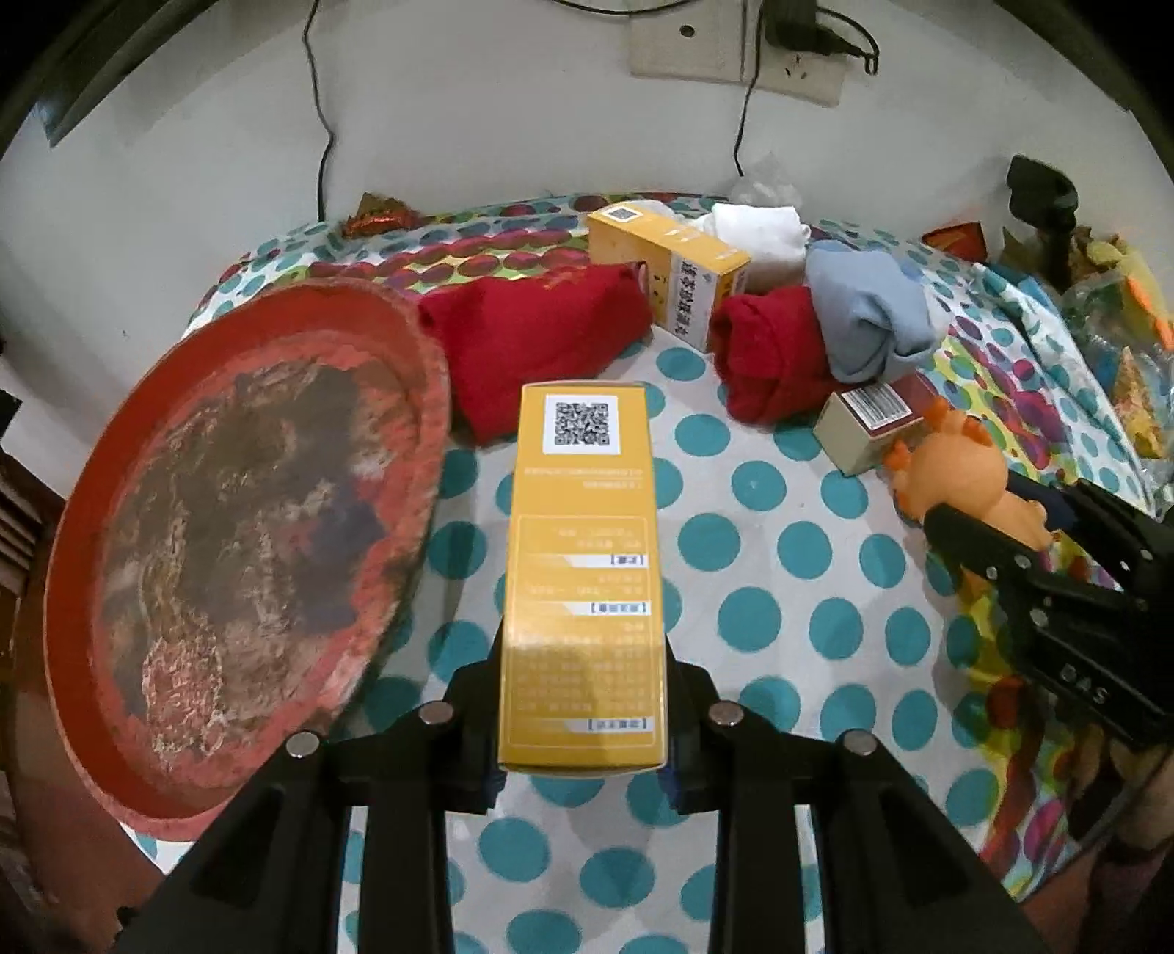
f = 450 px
What's the minimum gripper opening that fits around the yellow box at (585, 630)? -> 3.0 cm
Which is at less depth: the blue cloth at (874, 316) or the yellow box at (585, 630)? -> the yellow box
